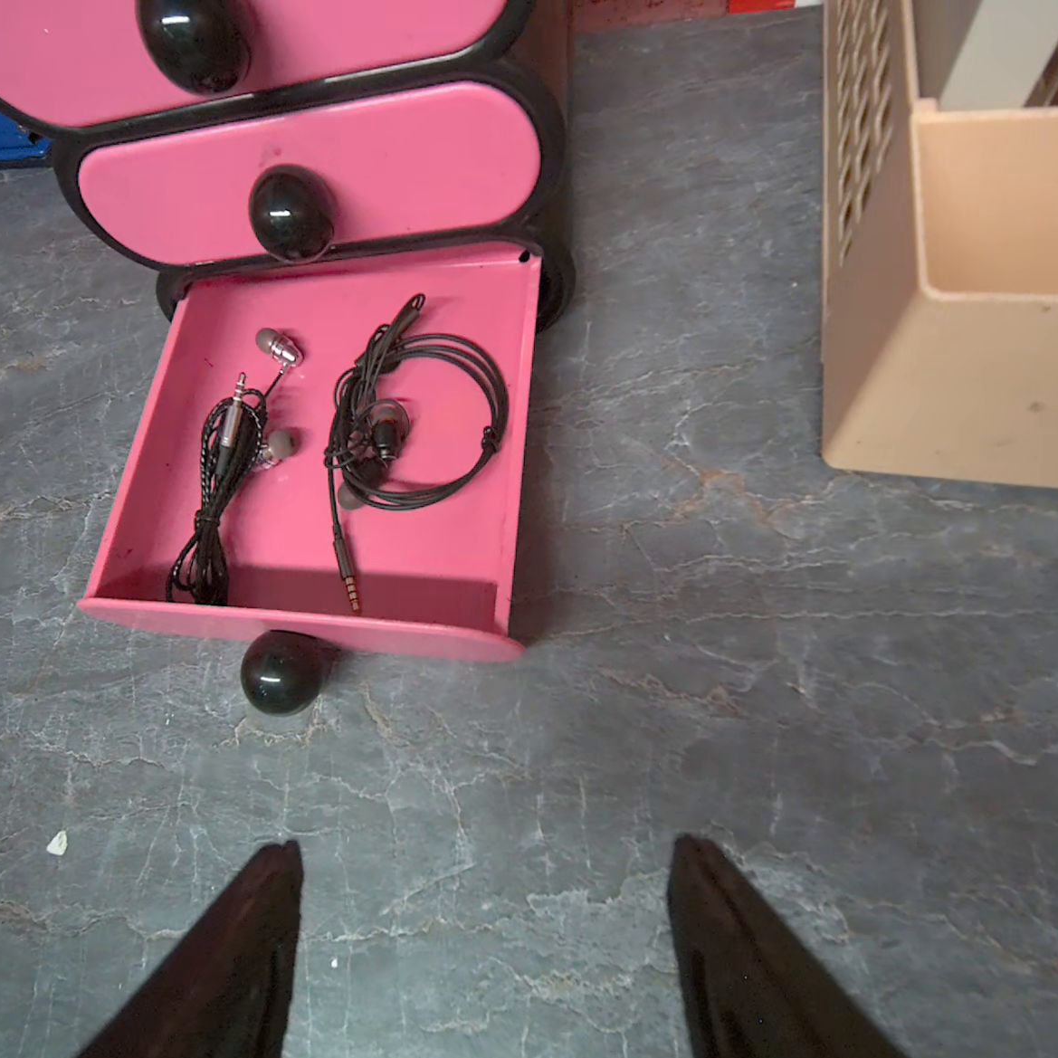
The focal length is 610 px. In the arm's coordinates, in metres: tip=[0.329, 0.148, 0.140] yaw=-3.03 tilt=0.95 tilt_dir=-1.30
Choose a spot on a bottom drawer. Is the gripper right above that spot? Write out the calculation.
Bottom drawer: pixel (435, 556)
Spot straight below the gripper: (559, 872)
Error right in the picture: about -0.044 m
Error up in the picture: about 0.108 m
Picture right, in the arm's axes = (cos(yaw), sin(yaw)) = (cos(-3.03), sin(-3.03)) = (-0.994, -0.111)
Picture up, in the arm's axes = (-sin(yaw), cos(yaw)) = (0.111, -0.994)
Move = error right * picture right + error up * picture up = -0.044 * (-0.994, -0.111) + 0.108 * (0.111, -0.994) = (0.056, -0.102) m
Goal = tip + move = (0.329, 0.148) + (0.056, -0.102) = (0.385, 0.046) m
Distance to move = sqrt(0.056^2 + (-0.102)^2) = 0.116 m
Lined up (within 0.02 m)? 0.116 >= 0.02, so no
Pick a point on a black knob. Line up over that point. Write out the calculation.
Black knob: pixel (194, 39)
Spot straight below the gripper: (559, 872)
Error right in the picture: about -0.074 m
Error up in the picture: about 0.187 m
Picture right, in the arm's axes = (cos(yaw), sin(yaw)) = (cos(-3.03), sin(-3.03)) = (-0.994, -0.111)
Picture up, in the arm's axes = (-sin(yaw), cos(yaw)) = (0.111, -0.994)
Move = error right * picture right + error up * picture up = -0.074 * (-0.994, -0.111) + 0.187 * (0.111, -0.994) = (0.094, -0.178) m
Goal = tip + move = (0.329, 0.148) + (0.094, -0.178) = (0.423, -0.030) m
Distance to move = sqrt(0.094^2 + (-0.178)^2) = 0.201 m
Lined up to begin with (within 0.02 m)? 0.201 >= 0.02, so no
